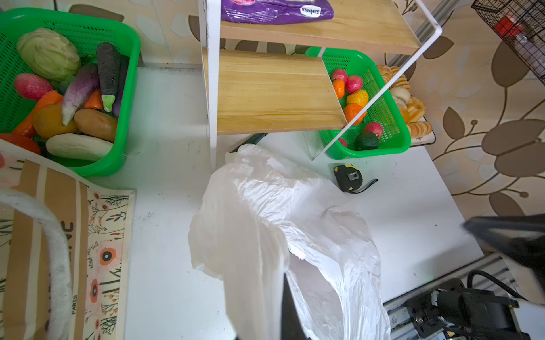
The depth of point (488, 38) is 56.9 cm.
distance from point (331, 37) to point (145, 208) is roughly 44.7 cm
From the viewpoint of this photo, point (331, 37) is 22.3 cm away.
